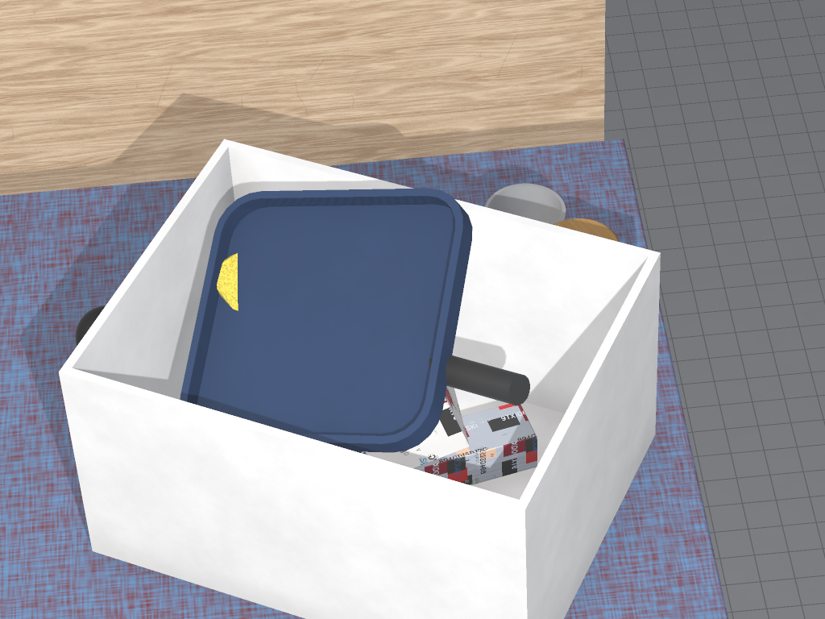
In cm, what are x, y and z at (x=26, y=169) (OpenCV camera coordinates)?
(-40.9, -14.8, 296.2)

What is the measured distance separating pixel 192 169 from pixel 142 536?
73.3cm

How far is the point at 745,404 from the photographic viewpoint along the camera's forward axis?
3.71m

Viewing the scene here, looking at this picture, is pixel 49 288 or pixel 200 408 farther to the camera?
pixel 49 288

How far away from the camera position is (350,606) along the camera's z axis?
2279 millimetres

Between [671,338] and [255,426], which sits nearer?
[255,426]

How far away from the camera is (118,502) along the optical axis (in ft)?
7.59

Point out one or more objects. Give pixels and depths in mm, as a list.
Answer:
- tray (333, 314): 2286 mm

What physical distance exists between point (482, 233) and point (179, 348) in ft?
0.94

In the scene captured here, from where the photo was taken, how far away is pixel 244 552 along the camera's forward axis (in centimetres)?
228.8

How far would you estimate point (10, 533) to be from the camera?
2396 mm

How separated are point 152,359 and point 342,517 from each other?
0.883 feet

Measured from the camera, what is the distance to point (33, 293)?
2.61m

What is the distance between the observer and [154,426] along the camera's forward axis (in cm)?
222.1

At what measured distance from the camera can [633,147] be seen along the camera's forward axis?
4088 mm

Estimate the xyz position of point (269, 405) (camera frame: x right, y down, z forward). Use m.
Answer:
(-0.117, 0.078, 2.278)

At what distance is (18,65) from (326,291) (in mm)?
696

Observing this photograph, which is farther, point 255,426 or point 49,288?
point 49,288
